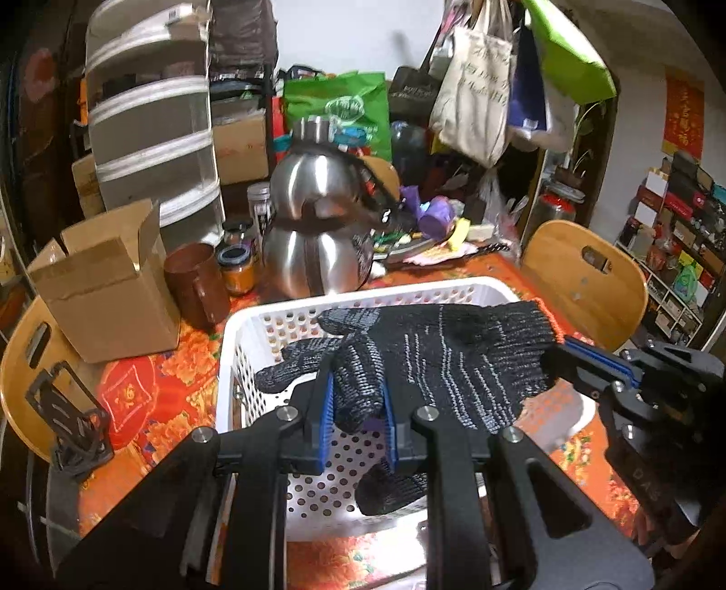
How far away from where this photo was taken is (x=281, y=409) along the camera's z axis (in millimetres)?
80

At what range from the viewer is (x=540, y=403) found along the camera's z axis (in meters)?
0.223

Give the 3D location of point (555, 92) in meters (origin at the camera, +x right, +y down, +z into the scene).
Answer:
(0.520, -0.507, 0.448)

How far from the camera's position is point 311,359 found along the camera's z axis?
13.0 cm

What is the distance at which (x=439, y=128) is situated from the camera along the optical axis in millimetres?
663

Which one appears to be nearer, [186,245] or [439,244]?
[186,245]

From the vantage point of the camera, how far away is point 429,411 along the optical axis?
0.077 m

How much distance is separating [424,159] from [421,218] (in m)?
0.588

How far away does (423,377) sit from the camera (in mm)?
129

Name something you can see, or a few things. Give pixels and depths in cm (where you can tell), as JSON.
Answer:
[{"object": "steel kettle", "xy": [318, 236], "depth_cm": 34.6}, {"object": "black knit glove", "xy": [436, 359], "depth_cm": 13.9}, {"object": "black stand", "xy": [68, 422]}, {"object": "brown mug", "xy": [195, 291], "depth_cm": 33.7}, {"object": "white perforated basket", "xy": [272, 313], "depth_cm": 26.3}, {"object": "cardboard box", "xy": [105, 291]}]

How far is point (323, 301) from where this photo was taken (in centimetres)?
27.3

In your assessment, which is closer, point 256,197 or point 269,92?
point 256,197

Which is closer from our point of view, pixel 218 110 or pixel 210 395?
pixel 210 395

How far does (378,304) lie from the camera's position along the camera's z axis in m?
0.288

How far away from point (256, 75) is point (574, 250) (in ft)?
3.425

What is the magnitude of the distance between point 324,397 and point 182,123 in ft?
1.463

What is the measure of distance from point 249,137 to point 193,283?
579 millimetres

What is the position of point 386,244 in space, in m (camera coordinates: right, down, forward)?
(0.058, -0.080, 0.524)
